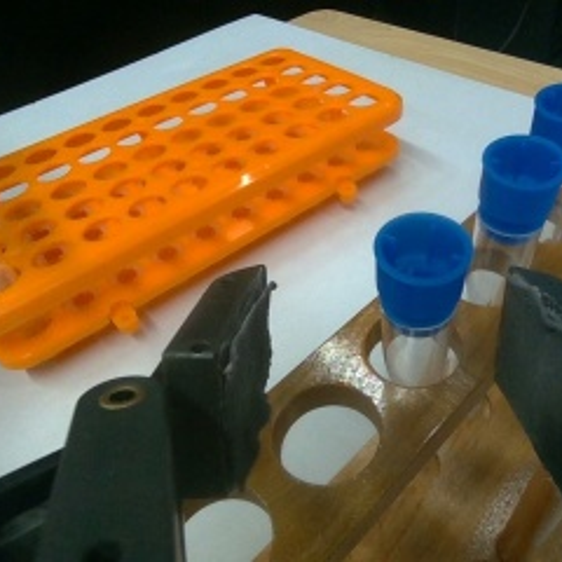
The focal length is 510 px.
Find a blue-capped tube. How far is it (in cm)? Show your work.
Pixel: (422, 247)
Opposite edges: (380, 299), (457, 299)
Apparent size = 457 − 380 = 77 px
Actual size ≈ 1.1 cm
Distance from the camera = focal length × actual size / apparent size = 510 × 1.1 / 77 = 7.3 cm
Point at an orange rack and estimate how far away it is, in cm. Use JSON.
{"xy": [118, 204], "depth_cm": 23.7}
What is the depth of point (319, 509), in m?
0.10
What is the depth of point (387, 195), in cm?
30.3
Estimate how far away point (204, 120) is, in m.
0.29
